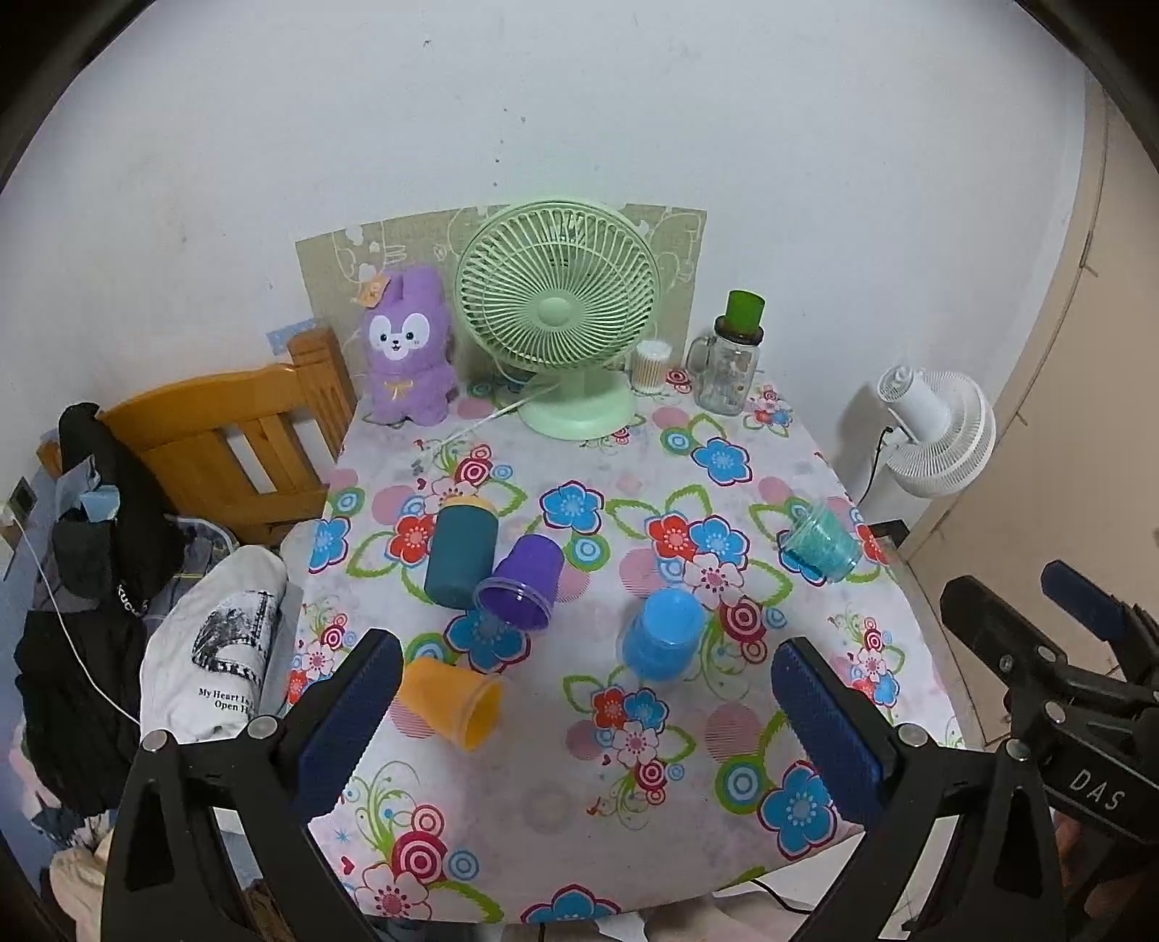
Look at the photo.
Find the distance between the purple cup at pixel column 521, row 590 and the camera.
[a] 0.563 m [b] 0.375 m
b

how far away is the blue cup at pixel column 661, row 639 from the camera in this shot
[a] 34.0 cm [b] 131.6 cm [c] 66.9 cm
a

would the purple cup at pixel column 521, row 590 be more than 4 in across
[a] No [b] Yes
a

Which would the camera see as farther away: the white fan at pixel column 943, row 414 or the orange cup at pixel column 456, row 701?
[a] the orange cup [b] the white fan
b

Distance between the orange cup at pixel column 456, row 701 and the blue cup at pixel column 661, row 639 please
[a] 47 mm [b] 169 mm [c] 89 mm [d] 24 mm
b

